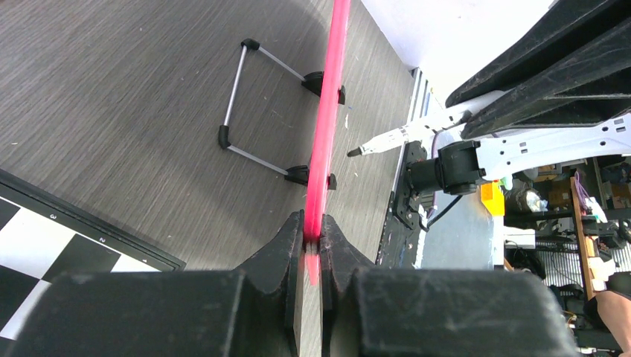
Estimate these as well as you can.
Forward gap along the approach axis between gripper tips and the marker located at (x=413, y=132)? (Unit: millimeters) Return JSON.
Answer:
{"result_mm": 34}
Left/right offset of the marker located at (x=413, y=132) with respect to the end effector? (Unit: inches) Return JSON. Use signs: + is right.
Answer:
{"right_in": 1.9}
